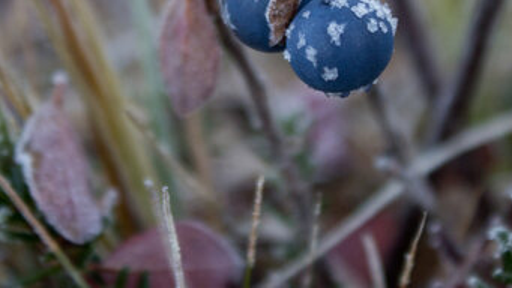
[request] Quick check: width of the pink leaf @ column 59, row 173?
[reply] 0.006 metres
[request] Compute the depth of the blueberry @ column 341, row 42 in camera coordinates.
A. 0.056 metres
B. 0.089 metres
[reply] B
